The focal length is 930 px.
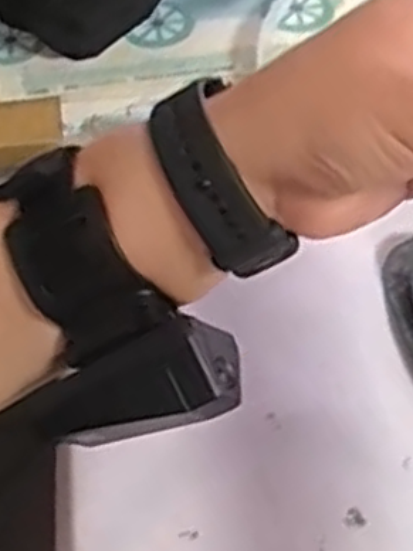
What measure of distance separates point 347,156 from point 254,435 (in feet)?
0.468

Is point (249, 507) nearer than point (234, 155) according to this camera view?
No

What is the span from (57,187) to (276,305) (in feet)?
0.453

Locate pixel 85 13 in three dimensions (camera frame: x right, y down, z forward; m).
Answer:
(-0.064, -0.138, 0.487)

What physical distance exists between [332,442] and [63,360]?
12.2 centimetres

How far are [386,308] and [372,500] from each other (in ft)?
0.290

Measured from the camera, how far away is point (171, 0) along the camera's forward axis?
21.64 inches

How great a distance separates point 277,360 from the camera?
39.8cm

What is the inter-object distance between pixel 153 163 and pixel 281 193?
0.042m

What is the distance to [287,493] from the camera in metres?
0.372

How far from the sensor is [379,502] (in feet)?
1.217

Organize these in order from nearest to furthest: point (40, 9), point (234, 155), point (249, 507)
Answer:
point (234, 155) → point (249, 507) → point (40, 9)

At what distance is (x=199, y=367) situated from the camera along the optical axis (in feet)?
0.983

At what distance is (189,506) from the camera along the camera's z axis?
36.6 cm

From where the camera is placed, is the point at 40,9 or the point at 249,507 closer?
the point at 249,507

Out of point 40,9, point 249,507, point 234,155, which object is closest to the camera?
point 234,155

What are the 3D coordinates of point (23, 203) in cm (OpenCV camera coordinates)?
(-6.1, -2.4, 30.8)

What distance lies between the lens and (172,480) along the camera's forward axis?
37.0cm

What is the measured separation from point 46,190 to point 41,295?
0.036m

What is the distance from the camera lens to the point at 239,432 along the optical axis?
381 mm

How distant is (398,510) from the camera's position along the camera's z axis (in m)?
0.370

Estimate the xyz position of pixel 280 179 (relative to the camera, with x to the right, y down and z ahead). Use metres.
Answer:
(0.023, -0.030, 0.293)
